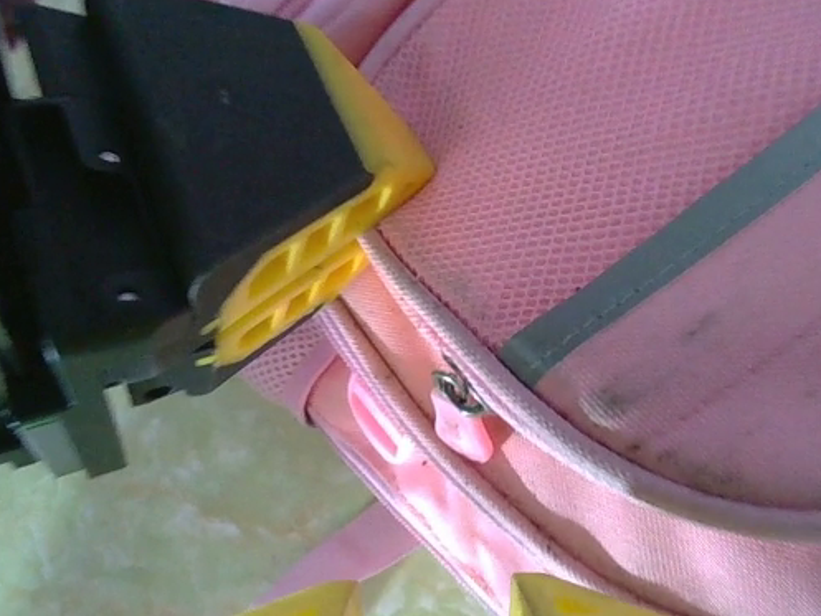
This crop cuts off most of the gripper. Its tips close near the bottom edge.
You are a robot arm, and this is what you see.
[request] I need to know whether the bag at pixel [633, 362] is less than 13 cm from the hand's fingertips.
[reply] Yes
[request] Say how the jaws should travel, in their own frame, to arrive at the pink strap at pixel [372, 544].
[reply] Left: 2.1 cm, down: 9.5 cm, forward: 12.3 cm
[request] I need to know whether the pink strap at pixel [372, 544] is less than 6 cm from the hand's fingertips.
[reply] No
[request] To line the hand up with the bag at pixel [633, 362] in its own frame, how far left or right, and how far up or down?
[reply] Right: 3.5 cm, up: 2.4 cm
